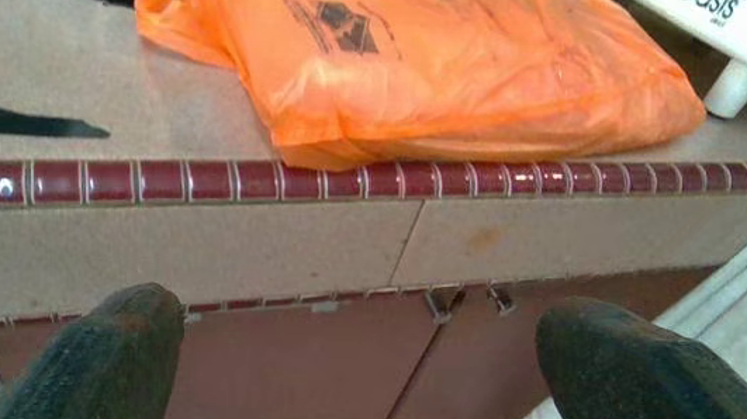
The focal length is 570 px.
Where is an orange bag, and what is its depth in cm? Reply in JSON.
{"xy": [419, 49], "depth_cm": 25.3}
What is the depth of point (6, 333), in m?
0.267
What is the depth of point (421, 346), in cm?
47.4
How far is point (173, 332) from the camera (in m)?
0.097
